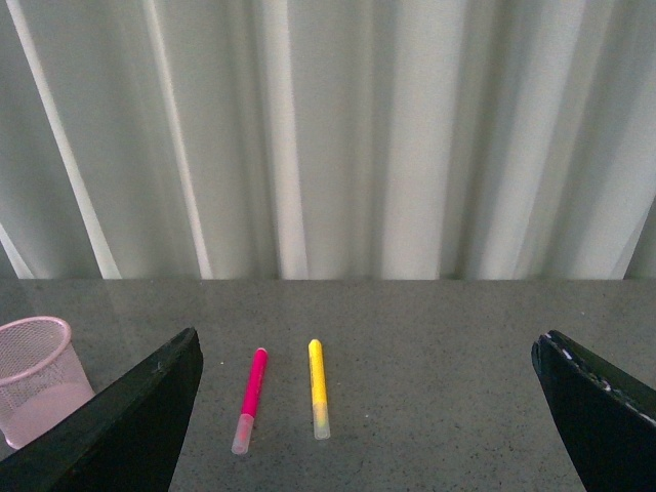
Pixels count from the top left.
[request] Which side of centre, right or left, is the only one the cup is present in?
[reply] left
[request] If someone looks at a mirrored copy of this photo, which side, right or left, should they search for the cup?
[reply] right
